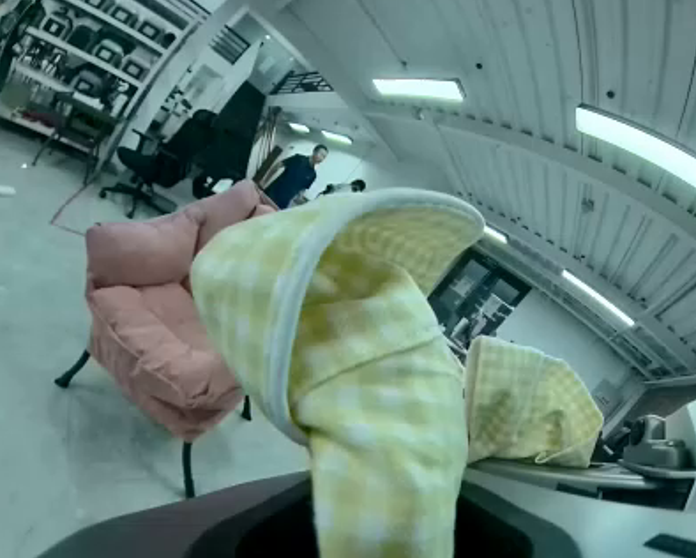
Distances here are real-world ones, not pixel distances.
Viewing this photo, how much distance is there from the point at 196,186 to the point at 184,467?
8.651 ft

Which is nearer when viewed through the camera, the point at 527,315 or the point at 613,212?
the point at 613,212

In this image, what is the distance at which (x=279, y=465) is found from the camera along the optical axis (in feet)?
3.13

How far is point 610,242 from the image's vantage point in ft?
7.62

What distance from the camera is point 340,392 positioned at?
66 millimetres

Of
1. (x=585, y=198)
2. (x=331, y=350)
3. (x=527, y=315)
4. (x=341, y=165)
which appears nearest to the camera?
(x=331, y=350)

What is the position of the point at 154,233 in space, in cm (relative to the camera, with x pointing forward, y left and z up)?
(76.8, 60.0, 16.2)

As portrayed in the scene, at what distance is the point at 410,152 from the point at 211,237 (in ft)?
14.96

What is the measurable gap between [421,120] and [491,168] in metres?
1.13

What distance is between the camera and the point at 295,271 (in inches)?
2.73

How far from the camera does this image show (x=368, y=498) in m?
0.05

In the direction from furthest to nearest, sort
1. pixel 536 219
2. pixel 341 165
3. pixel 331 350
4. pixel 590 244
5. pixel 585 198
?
pixel 341 165
pixel 536 219
pixel 590 244
pixel 585 198
pixel 331 350

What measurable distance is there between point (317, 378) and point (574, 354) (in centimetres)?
554.7

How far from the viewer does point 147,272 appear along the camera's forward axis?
73.4 cm

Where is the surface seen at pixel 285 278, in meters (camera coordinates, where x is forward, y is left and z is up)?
(0.069, 0.016, 0.000)

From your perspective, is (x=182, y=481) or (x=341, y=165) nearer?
(x=182, y=481)

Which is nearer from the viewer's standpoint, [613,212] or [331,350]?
[331,350]

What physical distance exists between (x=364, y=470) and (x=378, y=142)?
5394 millimetres

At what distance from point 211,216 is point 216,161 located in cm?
196.3

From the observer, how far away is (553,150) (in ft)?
6.70

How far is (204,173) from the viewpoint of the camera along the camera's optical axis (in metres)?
2.53

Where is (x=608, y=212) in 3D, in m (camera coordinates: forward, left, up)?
(2.052, -2.608, 0.840)

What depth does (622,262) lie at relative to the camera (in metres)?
2.31
